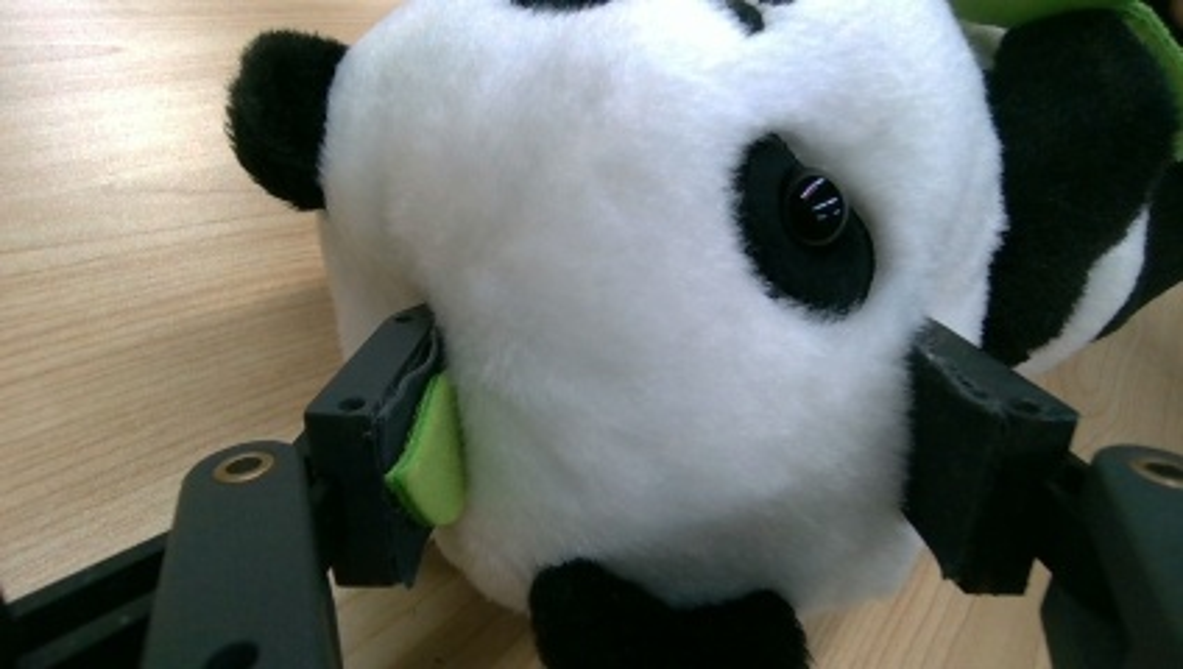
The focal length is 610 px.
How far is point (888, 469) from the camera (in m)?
0.083
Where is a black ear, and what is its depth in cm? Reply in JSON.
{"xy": [277, 110], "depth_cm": 11.0}
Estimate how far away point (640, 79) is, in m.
0.084
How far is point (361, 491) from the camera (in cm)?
7.0
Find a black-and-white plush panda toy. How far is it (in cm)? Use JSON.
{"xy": [684, 190], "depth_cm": 8.4}
